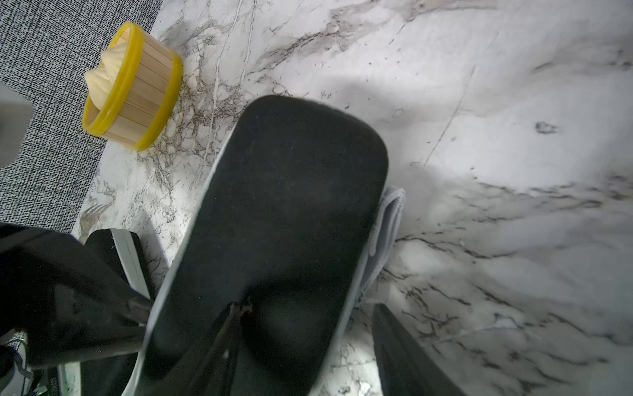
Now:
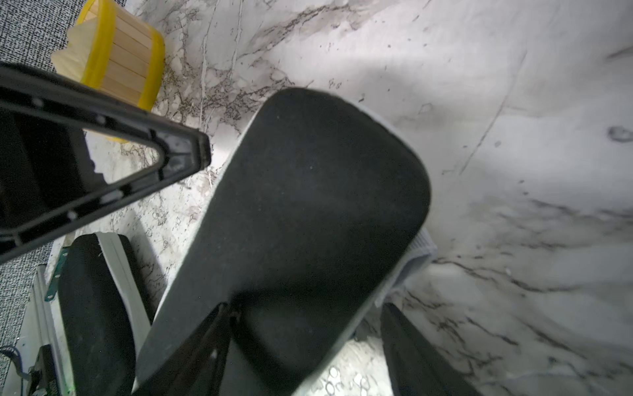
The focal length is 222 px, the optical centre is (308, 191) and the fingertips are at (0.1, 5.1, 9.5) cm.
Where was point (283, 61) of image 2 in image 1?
[283, 77]
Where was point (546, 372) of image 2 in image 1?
[492, 326]
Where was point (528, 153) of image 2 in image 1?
[477, 146]
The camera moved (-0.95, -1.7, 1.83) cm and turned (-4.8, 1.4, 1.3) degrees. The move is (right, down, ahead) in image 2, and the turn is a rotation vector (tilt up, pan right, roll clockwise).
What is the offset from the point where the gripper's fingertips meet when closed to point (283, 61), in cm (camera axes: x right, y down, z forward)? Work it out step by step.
Match in image 1: (283, 77)
Lens distortion: small, but non-square pixels can throw off triangulation
Estimated depth ≈ 16.7 cm
Right of the camera ≈ -1.9 cm
Down from the camera ≈ -9.1 cm
From the fingertips = (right, down, depth) − fingertips = (-1.9, -9.1, 16.7) − (0.1, 5.1, 9.5) = (-2.0, -14.2, 7.2) cm
Between the fingers? no
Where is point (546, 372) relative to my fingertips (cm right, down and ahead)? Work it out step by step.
Match in image 1: (492, 326)
Lens distortion: small
Without the rotation = (492, 326) rotated by (4.8, -1.4, -1.3) degrees = (478, 296)
Disparity in y = 296 − 372 = -76 px
Pixels from centre = 296 − 191 = 105 px
Depth = (focal length × move down − pixels from centre × move ahead) ÷ disparity = (222 × (-1.7) − 105 × 1.83) ÷ (-76) = (-377.4 − 192.15) ÷ (-76) = -569.55 ÷ (-76) = 7.5 cm
Right of the camera ≈ 8.1 cm
Down from the camera ≈ 5.7 cm
From the fingertips = (right, down, depth) − fingertips = (8.1, 5.7, 7.5) − (0.1, 5.1, 9.5) = (8.0, 0.6, -2.0) cm
Between the fingers? no
